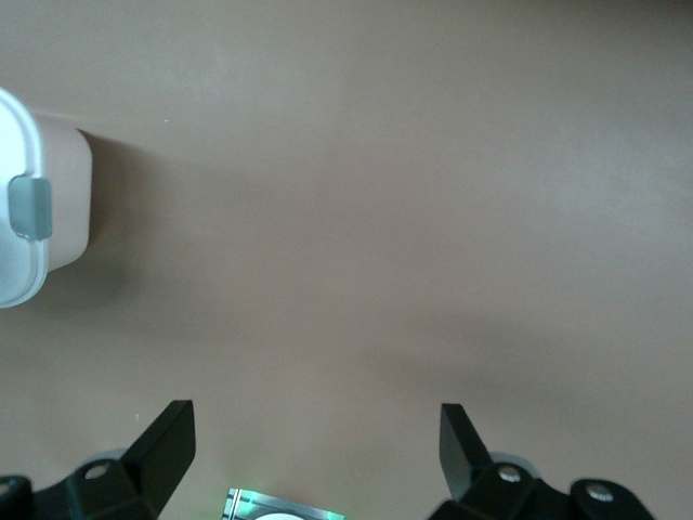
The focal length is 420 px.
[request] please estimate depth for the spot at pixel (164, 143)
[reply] about 0.569 meters
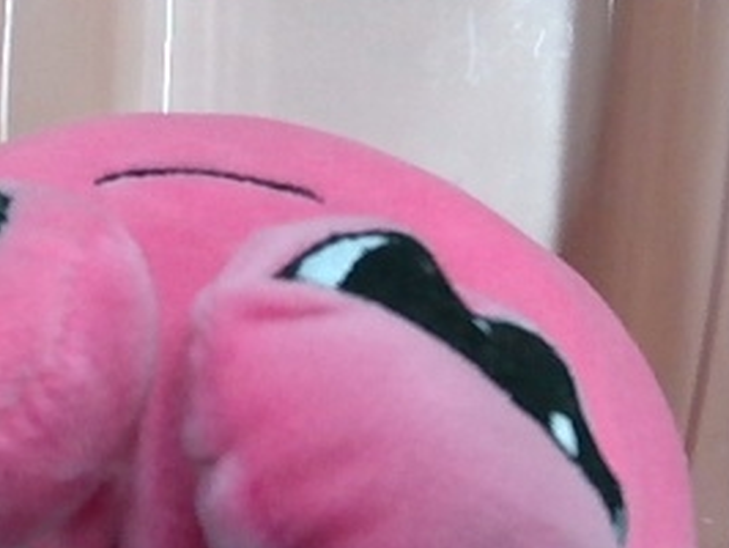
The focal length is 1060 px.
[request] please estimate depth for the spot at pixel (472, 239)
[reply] about 0.167 meters
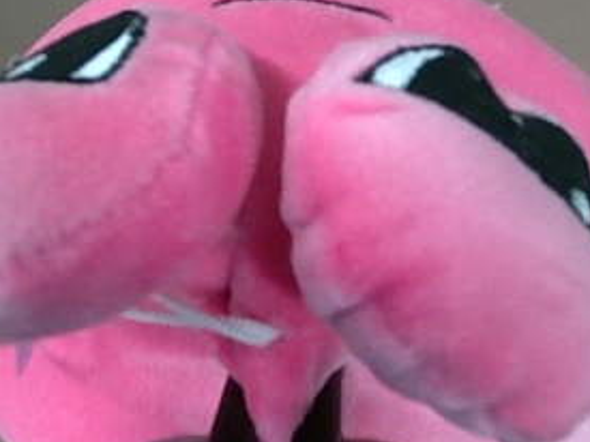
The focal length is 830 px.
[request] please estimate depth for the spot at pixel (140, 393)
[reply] about 0.155 meters
